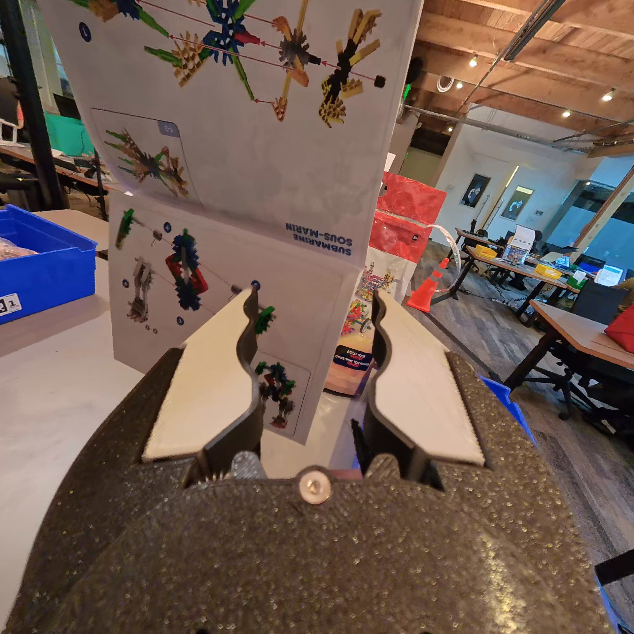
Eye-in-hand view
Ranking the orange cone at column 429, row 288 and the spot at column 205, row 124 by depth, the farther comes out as the orange cone at column 429, row 288.
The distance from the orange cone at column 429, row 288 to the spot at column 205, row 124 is 336 cm.
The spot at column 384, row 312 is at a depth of 11 cm.
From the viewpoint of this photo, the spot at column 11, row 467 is 26 cm away.
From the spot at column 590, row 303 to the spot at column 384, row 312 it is 309 cm.
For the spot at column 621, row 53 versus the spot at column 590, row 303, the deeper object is the spot at column 621, row 53.
